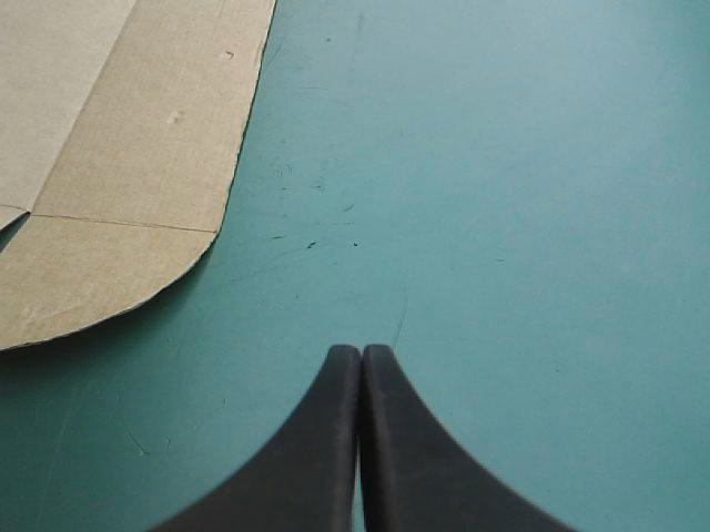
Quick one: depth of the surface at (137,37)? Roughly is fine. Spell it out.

Three hundred seventy-nine millimetres.

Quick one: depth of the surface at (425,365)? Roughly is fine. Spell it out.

Two hundred fifty-eight millimetres.

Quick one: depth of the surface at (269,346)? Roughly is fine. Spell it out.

Two hundred fifty-eight millimetres.

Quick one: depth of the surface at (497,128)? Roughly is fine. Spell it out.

Three hundred fifty-five millimetres.

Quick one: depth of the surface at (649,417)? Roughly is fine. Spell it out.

Two hundred fifty-one millimetres.

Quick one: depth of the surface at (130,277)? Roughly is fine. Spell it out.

Two hundred sixty-five millimetres.

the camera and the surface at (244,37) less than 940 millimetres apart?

Yes.

